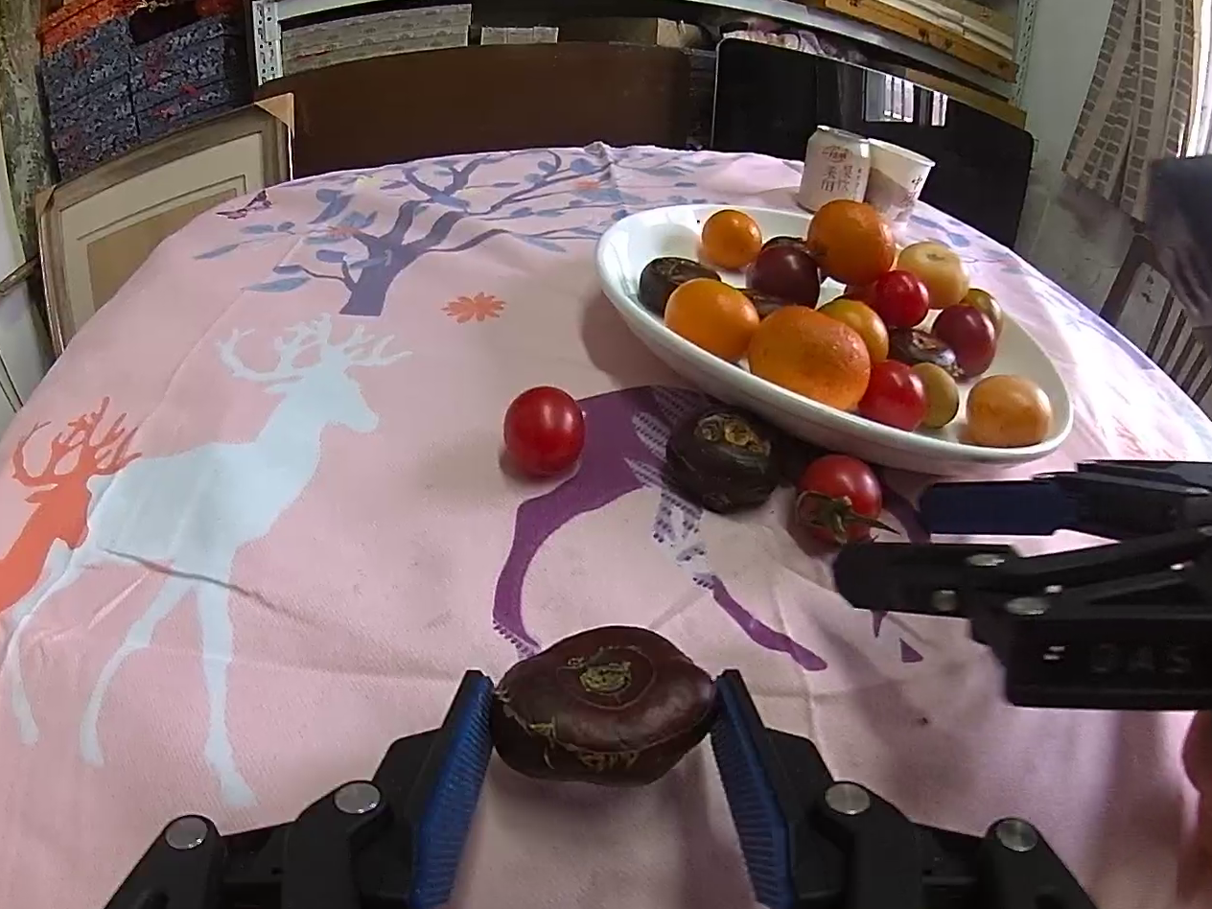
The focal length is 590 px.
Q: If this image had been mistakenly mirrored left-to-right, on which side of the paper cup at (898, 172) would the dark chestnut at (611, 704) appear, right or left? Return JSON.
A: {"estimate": "right"}
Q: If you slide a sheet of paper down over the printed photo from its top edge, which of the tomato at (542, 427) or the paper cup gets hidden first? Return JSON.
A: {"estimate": "the paper cup"}
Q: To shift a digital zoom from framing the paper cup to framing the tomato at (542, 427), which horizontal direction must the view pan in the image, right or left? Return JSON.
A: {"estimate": "left"}
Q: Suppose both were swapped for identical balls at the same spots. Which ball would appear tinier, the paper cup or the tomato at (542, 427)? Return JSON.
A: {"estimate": "the paper cup"}
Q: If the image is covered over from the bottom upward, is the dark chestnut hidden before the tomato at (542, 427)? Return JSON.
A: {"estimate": "yes"}
